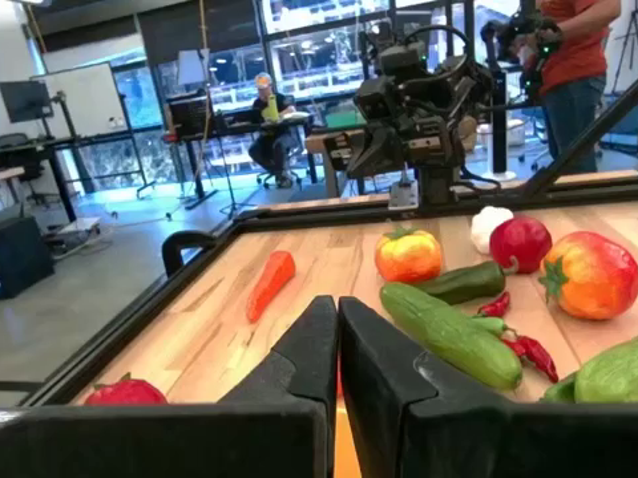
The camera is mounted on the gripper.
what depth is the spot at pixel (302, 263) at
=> 25.4 inches.
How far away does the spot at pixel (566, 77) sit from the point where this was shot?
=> 74.6 inches.
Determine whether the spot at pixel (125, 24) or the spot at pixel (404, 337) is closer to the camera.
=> The spot at pixel (404, 337).
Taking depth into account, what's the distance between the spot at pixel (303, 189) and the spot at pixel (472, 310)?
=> 167.6 inches.
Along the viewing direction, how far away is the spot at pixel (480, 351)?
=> 13.3 inches.
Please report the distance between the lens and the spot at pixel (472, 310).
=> 17.9 inches.
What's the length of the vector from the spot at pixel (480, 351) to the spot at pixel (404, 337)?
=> 11.3 inches.
